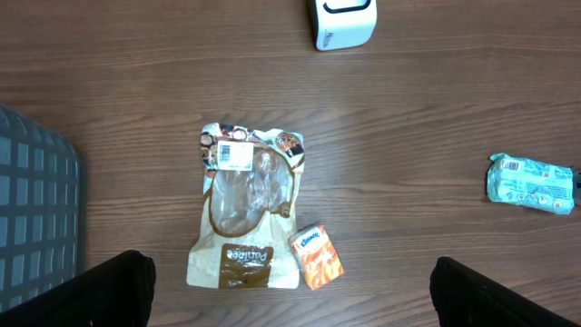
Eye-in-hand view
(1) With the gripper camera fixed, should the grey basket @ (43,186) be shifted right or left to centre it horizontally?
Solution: right
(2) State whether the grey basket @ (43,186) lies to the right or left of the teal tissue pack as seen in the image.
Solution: left
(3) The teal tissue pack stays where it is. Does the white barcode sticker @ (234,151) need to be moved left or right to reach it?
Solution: right
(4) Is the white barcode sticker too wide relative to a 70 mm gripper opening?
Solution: No
